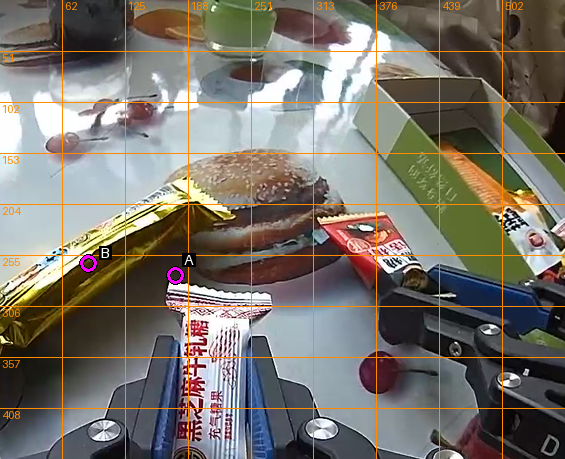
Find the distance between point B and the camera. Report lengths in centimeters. 13.8 cm or so.
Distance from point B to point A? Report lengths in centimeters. Close to 4.2 cm.
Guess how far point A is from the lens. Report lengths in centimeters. Approximately 17.2 cm.
